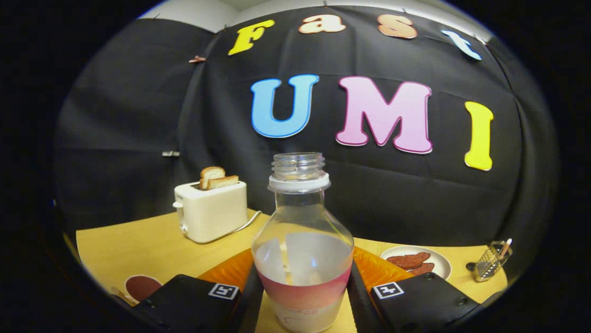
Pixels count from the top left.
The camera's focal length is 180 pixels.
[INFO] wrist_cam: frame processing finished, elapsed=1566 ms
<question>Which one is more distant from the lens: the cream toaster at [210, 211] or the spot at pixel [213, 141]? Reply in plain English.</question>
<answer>The spot at pixel [213, 141], it's more distant.</answer>
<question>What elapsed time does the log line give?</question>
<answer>1566 ms</answer>
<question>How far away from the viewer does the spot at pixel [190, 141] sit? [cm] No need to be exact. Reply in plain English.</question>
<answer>It's roughly 96 centimetres from the lens.</answer>
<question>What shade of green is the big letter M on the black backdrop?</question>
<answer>The big letter M isn't green; it is pink.</answer>
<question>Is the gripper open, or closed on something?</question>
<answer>Closed on a bottle</answer>
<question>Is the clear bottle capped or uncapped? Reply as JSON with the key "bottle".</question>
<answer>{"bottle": "uncapped"}</answer>
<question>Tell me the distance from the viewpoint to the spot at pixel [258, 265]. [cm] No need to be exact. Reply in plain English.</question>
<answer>9 centimetres, roughly.</answer>
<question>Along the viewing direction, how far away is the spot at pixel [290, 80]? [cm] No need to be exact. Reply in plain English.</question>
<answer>Around 65 centimetres.</answer>
